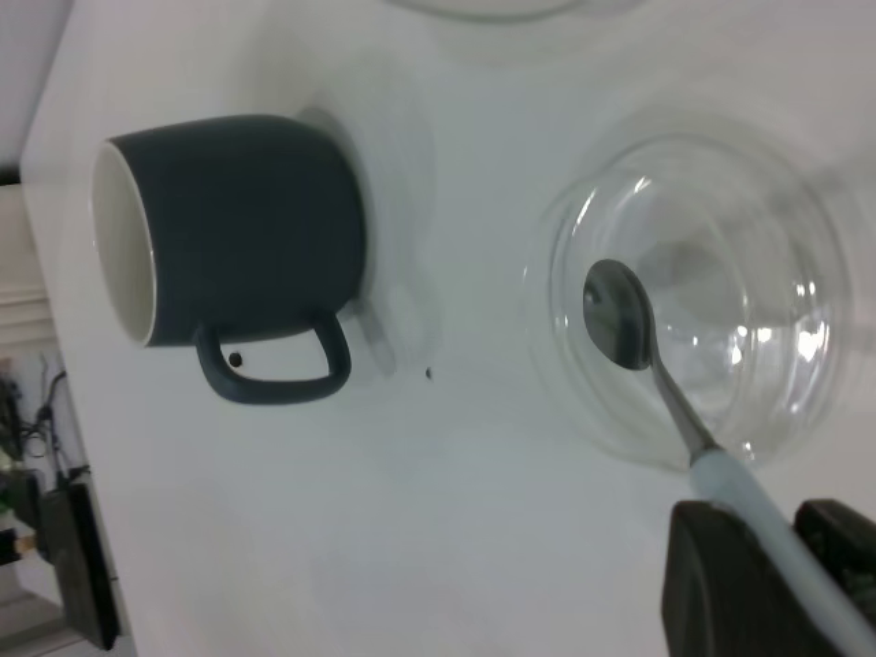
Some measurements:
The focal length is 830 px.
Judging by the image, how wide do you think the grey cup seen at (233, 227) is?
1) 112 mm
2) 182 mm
1)
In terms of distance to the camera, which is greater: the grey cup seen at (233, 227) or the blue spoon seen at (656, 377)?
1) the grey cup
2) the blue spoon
1)
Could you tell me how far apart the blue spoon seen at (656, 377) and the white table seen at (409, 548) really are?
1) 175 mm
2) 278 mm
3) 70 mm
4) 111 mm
1)
